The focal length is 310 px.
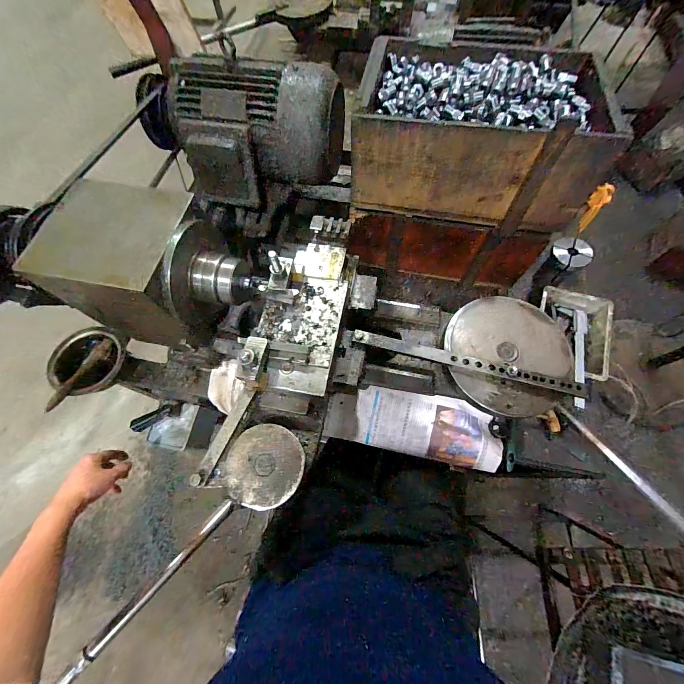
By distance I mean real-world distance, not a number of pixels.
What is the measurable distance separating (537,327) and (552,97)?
12.62 inches

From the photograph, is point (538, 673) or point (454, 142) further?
point (538, 673)

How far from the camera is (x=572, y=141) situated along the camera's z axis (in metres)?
0.391

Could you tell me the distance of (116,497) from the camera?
119.7 centimetres

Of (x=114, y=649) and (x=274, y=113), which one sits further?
(x=114, y=649)

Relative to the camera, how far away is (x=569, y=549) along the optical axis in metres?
0.546

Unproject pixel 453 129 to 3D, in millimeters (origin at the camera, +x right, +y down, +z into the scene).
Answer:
(148, -283, 416)

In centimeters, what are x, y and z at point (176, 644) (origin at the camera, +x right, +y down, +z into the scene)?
(-54.6, 99.9, 103.3)

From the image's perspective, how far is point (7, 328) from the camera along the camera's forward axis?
114.7 centimetres

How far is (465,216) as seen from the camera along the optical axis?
1.726 feet

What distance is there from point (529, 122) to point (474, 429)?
0.464 m

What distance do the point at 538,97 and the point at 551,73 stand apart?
12.3cm

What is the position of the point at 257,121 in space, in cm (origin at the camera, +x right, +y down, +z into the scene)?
(-14.5, -37.8, 53.8)

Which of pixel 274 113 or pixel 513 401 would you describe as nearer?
pixel 513 401

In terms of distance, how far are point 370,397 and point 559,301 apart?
0.440 metres

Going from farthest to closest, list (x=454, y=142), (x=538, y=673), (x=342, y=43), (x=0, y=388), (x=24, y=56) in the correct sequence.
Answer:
(x=0, y=388), (x=342, y=43), (x=24, y=56), (x=538, y=673), (x=454, y=142)

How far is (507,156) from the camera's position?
1.391ft

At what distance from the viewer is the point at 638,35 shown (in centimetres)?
138.6

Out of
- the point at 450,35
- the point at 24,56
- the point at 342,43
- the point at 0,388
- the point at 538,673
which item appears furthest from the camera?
the point at 0,388

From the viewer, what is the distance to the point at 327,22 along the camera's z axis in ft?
3.013

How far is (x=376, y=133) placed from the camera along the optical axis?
1.442 ft

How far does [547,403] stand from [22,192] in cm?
128.5

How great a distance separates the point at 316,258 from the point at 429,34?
574 mm
